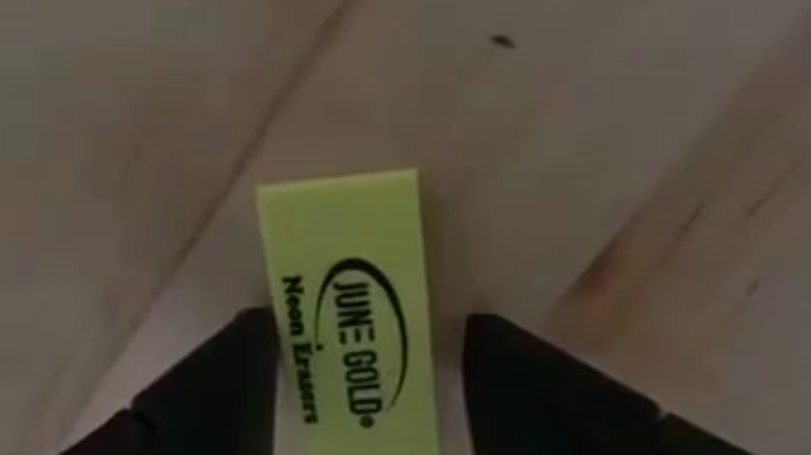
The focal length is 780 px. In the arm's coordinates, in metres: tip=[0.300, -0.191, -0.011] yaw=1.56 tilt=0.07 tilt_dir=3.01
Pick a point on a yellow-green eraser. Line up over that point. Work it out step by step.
Yellow-green eraser: pixel (350, 334)
Where the gripper would land: (380, 350)
Gap right in the image ~ -0.005 m
Gap up in the image ~ 0.004 m
Image right, in the arm's axes = (cos(yaw), sin(yaw)) = (cos(1.56), sin(1.56)) = (0.011, 1.000)
Image up, in the arm's axes = (-sin(yaw), cos(yaw)) = (-1.000, 0.011)
Move = gap right * image right + gap up * image up = -0.005 * (0.011, 1.000) + 0.004 * (-1.000, 0.011) = (-0.004, -0.005) m
Goal = tip + move = (0.300, -0.191) + (-0.004, -0.005) = (0.296, -0.196) m
Distance to move = sqrt((-0.004)**2 + (-0.005)**2) = 0.006 m
Already lined up (within 0.02 m)? 0.006 < 0.02, so yes
